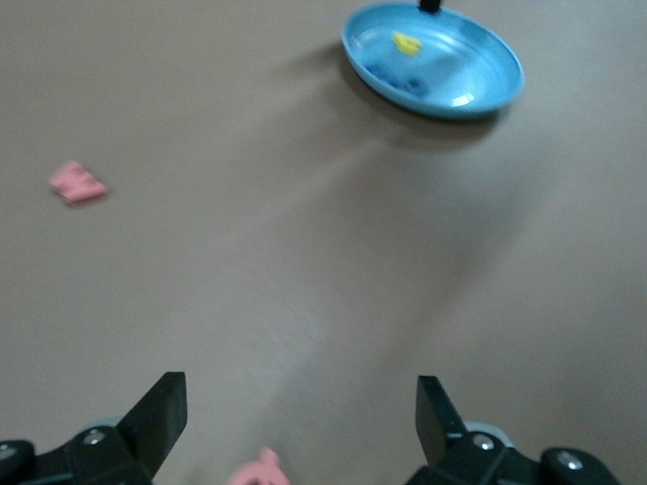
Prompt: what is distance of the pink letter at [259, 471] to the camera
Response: 7.7 in.

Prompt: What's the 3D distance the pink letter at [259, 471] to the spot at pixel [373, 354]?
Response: 3.6 in.

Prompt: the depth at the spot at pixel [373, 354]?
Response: 9.6 in.

